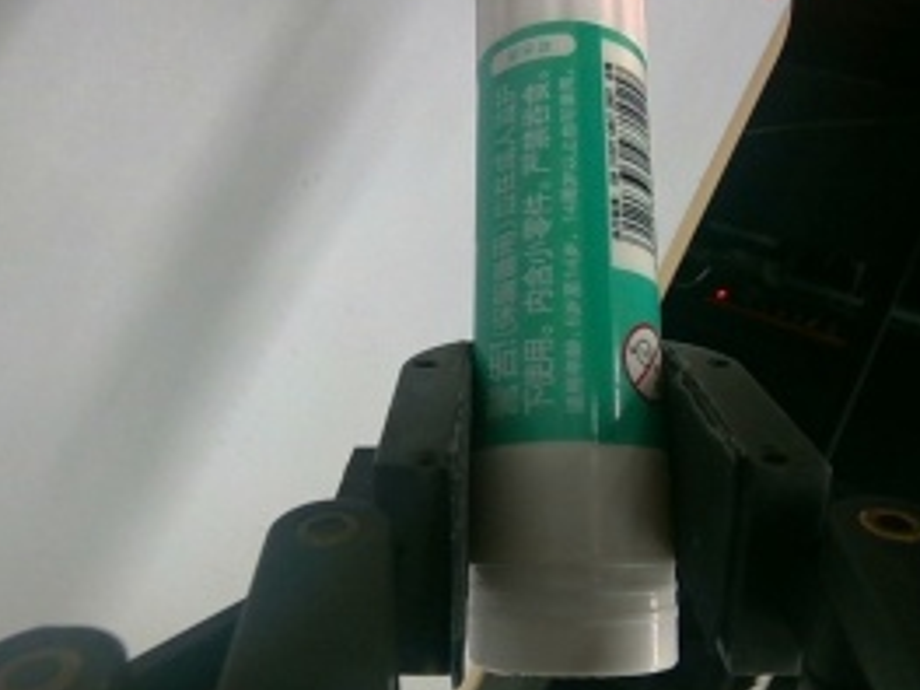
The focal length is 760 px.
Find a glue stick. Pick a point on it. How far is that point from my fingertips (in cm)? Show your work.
Where the fingertips would meet: at (555, 407), depth ~ 11.2 cm
Glue stick: at (571, 544), depth ~ 8.0 cm
Ahead = object depth - fingertip depth = 8.0 - 11.2 = -3.2 cm
Right of the fingertips ~ -0.1 cm
Down from the fingertips ~ 1.2 cm
Straight-line distance = sqrt(ahead**2 + right**2 + down**2) = sqrt((-3.2)**2 + (-0.1)**2 + 1.2**2) = 3.4 cm
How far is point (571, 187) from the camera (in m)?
0.08
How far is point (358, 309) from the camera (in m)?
0.22
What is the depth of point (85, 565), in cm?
16.9
